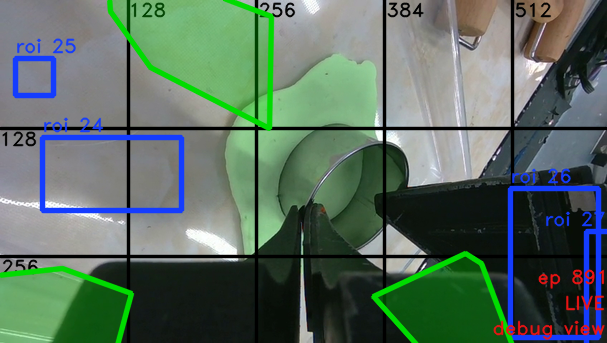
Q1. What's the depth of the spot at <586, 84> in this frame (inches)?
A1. 15.0 inches

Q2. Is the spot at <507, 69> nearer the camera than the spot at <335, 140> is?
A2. No

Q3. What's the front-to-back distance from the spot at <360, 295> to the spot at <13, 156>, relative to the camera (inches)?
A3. 2.7 inches

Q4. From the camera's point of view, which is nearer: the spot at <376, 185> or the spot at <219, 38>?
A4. The spot at <219, 38>

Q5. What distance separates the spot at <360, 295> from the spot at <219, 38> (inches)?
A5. 4.7 inches

